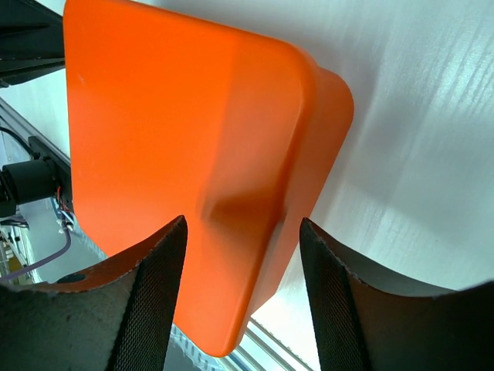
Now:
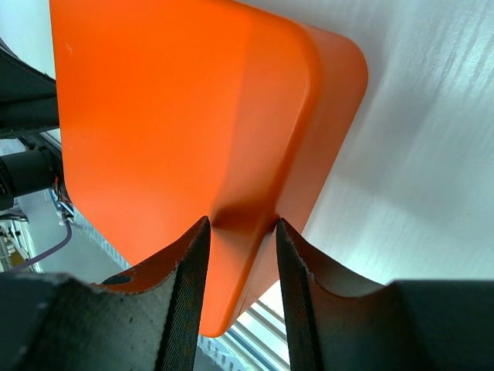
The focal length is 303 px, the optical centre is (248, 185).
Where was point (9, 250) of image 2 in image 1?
[7, 255]
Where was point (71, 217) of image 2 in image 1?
[71, 225]
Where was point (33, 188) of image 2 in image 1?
[35, 195]
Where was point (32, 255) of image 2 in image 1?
[30, 261]
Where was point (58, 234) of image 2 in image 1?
[57, 242]
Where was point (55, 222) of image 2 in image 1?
[55, 230]
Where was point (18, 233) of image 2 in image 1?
[17, 238]
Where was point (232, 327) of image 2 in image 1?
hidden
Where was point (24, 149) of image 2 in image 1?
[29, 158]
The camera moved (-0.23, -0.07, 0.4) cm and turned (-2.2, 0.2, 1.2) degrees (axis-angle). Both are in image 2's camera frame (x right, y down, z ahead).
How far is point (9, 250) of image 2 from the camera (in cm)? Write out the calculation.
Match in image 1: (7, 255)
Lens distortion: small
Corrected for the turn = (7, 255) rotated by (2.2, -0.2, -1.2) degrees = (9, 248)
Parallax in y = 248 − 250 = -2 px, too small to triangulate
Estimated depth ≈ 111.1 cm
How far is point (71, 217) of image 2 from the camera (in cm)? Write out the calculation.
Match in image 1: (71, 225)
Lens distortion: small
Corrected for the turn = (71, 225) rotated by (2.2, -0.2, -1.2) degrees = (71, 217)
Parallax in x = 71 − 71 = 0 px, too small to triangulate
Estimated depth ≈ 50.2 cm
